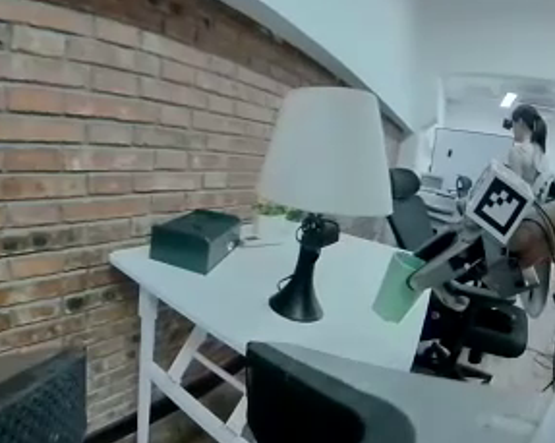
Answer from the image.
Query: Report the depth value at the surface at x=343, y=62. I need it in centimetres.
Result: 124 cm.
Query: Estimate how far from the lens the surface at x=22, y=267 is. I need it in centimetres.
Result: 46 cm.
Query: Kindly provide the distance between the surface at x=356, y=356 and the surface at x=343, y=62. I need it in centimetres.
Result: 120 cm.
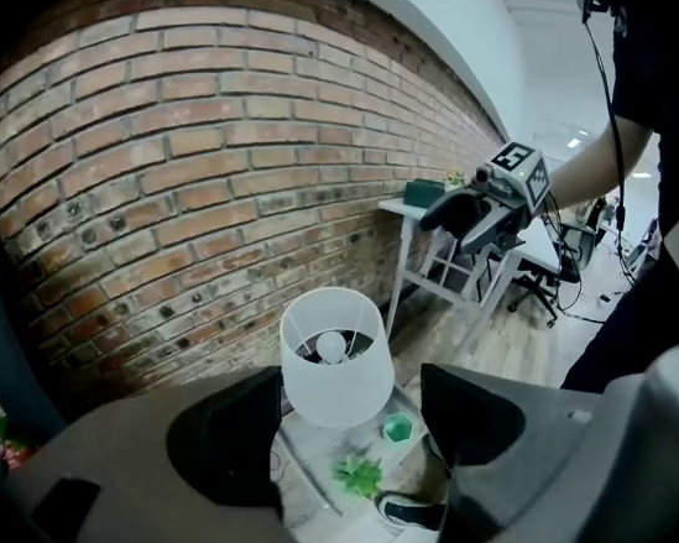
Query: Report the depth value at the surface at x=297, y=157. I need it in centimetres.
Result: 45 cm.
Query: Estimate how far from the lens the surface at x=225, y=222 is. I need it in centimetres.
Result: 41 cm.
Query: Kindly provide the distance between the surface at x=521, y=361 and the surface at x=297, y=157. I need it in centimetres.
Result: 158 cm.
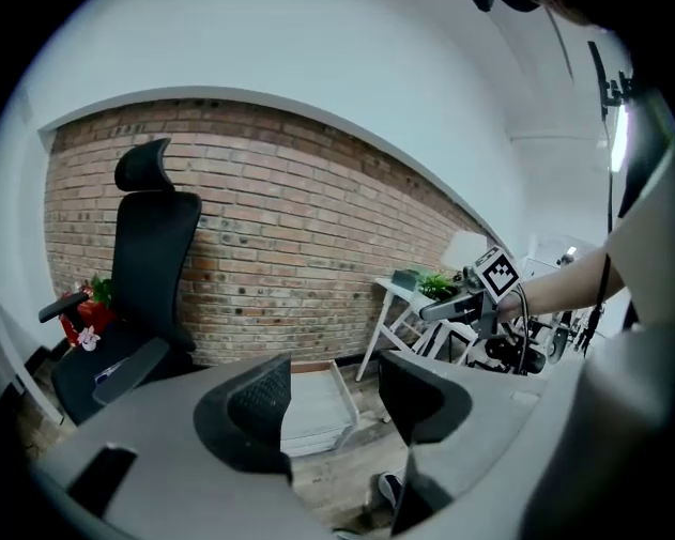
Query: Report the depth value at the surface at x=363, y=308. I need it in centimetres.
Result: 107 cm.
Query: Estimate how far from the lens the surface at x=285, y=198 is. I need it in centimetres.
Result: 68 cm.
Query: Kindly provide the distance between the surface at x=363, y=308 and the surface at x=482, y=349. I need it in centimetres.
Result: 227 cm.
